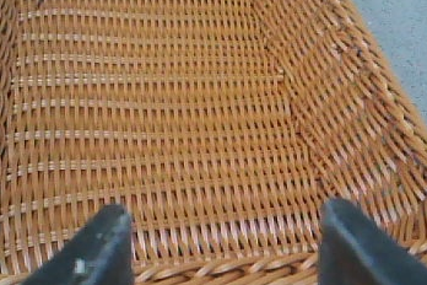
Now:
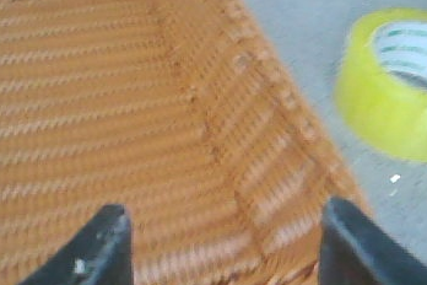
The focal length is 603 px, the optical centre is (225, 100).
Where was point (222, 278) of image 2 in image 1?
[296, 253]
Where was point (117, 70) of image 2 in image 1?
[208, 41]
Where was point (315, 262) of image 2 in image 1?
[406, 245]
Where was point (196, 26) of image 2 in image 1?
[293, 10]
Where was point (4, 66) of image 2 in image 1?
[102, 21]
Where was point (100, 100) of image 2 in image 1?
[189, 66]
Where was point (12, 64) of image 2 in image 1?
[110, 20]
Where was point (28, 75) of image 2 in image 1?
[124, 32]
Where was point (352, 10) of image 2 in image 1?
out of view
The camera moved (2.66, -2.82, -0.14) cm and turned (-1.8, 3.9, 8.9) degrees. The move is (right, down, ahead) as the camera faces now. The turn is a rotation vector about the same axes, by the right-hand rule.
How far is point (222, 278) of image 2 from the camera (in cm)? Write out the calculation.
Same point in image 1: (296, 253)
Lens distortion: small
With the camera's turn undone = (296, 253) rotated by (1.8, -3.9, -8.9) degrees = (275, 223)
Disparity in y = 223 - 278 = -55 px
Pixels from centre = 223 - 100 = 123 px
Depth = (focal length × move down - pixels from centre × move ahead) / disparity = (603 × (-2.82) - 123 × (-0.14)) / (-55) = (-1700.46 - (-17.22)) / (-55) = -1683.24 / (-55) = 30.6 cm
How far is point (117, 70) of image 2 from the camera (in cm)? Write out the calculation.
Same point in image 1: (208, 41)
Lens distortion: small
With the camera's turn undone = (208, 41) rotated by (1.8, -3.9, -8.9) degrees = (156, 28)
Disparity in y = 28 - 70 = -42 px
Pixels from centre = 28 - 100 = -72 px
Depth = (focal length × move down - pixels from centre × move ahead) / disparity = (603 × (-2.82) - (-72) × (-0.14)) / (-42) = (-1700.46 - 10.08) / (-42) = -1710.54 / (-42) = 40.7 cm
